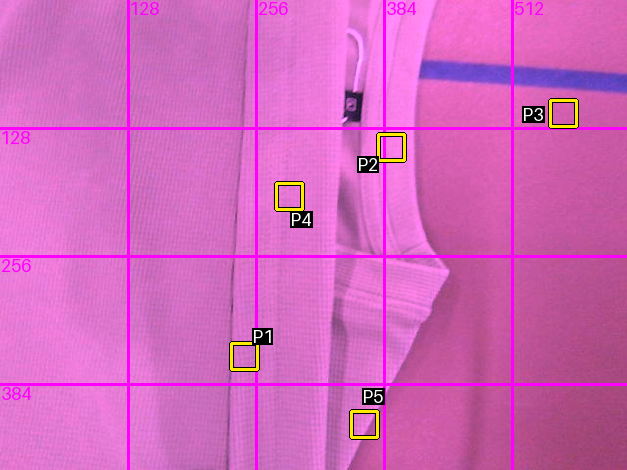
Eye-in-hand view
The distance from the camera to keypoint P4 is 215mm.
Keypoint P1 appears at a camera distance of 209mm.
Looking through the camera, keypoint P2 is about 218mm away.
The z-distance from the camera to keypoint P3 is 223mm.
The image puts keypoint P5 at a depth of 207mm.
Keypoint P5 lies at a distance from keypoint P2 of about 130mm.
